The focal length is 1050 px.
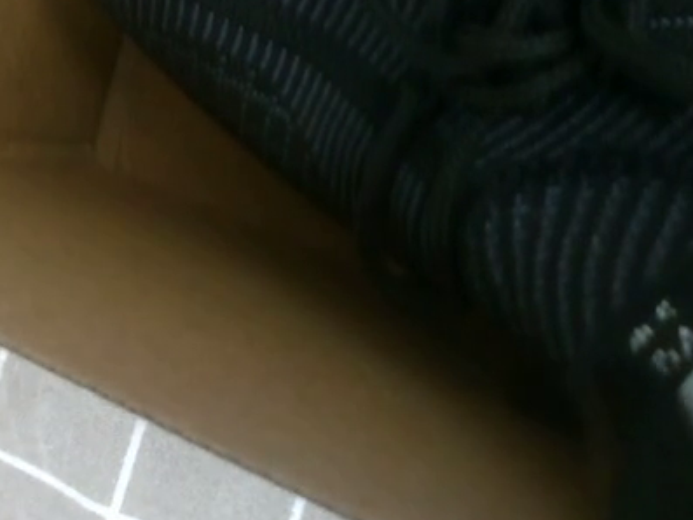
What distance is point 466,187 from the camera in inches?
5.89

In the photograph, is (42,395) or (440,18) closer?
(440,18)

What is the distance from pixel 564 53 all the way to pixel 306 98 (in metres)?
0.050

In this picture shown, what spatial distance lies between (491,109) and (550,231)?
0.021 meters

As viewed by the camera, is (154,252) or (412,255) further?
(154,252)

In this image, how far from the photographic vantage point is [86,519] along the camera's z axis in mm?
286

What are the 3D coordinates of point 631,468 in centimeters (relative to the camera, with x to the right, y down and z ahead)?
(2.4, 1.8, 8.9)

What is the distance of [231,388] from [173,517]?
0.487 feet

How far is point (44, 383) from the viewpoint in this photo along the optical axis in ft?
0.953

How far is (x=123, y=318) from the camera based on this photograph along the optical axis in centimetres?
15.5

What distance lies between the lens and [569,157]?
141mm

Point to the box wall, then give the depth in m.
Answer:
[170, 306], 0.169 m

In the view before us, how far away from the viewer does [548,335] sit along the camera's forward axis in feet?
0.448

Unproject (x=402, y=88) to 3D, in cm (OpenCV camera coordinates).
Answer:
(0.9, -2.7, 16.1)

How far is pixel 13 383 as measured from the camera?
295 mm

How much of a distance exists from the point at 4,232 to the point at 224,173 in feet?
0.285

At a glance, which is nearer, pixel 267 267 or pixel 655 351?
pixel 655 351

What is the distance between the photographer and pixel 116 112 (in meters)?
0.273
